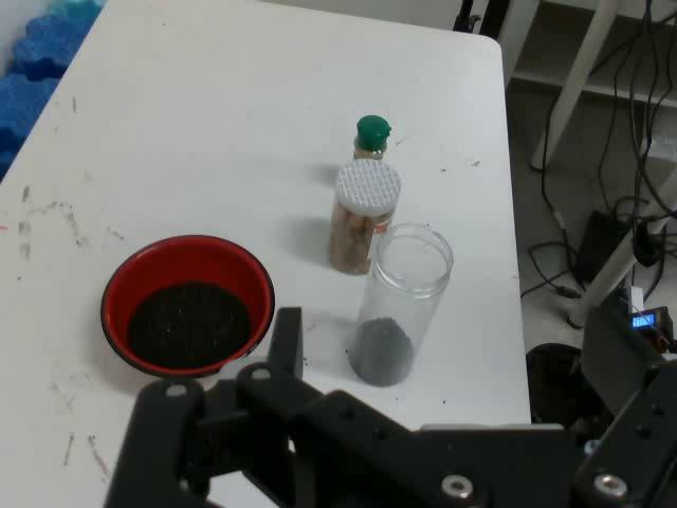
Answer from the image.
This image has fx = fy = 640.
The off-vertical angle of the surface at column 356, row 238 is 5 deg.
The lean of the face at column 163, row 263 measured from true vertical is 19 deg.
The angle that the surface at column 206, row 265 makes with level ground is 67 deg.
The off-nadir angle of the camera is 37 deg.
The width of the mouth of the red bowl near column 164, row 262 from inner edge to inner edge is 0.143 metres.
